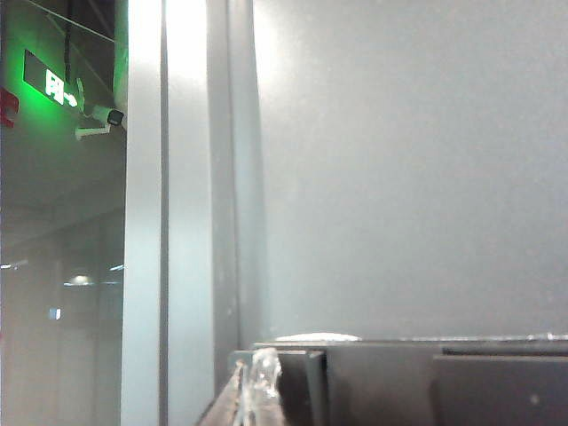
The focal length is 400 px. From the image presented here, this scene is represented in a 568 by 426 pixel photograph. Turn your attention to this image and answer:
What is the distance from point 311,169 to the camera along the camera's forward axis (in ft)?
0.433

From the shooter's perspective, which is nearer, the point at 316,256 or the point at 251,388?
the point at 251,388

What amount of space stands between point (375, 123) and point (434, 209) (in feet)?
0.104

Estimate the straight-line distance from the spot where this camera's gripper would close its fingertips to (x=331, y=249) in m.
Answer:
0.044

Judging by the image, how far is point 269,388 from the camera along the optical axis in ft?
0.278

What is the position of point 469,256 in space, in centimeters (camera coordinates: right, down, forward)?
(4.6, 1.1, 10.3)

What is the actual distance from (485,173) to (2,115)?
2.266m

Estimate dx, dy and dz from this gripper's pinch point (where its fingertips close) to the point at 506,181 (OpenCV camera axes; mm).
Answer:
(63, -45, 6)

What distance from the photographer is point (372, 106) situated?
12.4 centimetres

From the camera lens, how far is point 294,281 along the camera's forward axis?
0.129 metres

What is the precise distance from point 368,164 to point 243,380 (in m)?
0.070

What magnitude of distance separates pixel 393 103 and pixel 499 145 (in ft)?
0.105

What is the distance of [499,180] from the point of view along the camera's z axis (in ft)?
0.336

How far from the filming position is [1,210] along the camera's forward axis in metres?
1.780

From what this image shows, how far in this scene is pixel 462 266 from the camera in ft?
0.340

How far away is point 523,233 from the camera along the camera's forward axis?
9.8 cm

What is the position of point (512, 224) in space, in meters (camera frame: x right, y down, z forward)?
(0.055, 0.003, 0.099)

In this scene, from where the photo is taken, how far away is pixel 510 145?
4.02 inches

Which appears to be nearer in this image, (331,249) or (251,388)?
(251,388)

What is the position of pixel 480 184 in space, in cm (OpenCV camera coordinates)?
(4.9, -0.7, 10.4)

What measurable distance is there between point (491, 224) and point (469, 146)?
2.1 centimetres
